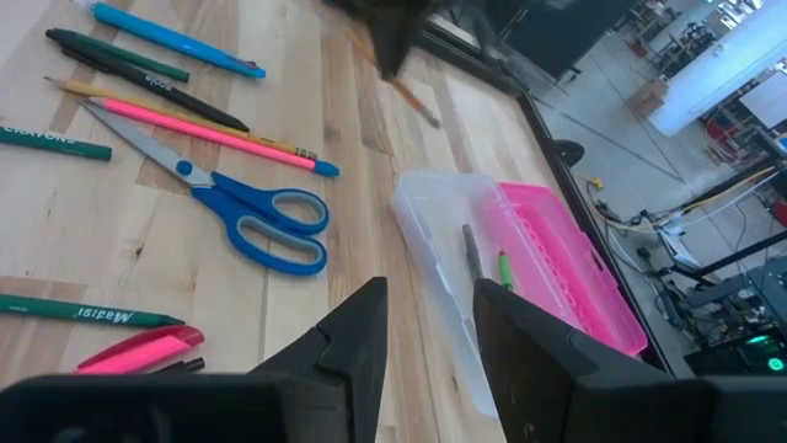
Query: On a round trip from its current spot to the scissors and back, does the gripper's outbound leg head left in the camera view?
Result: Yes.
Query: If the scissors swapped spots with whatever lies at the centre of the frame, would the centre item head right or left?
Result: Left.
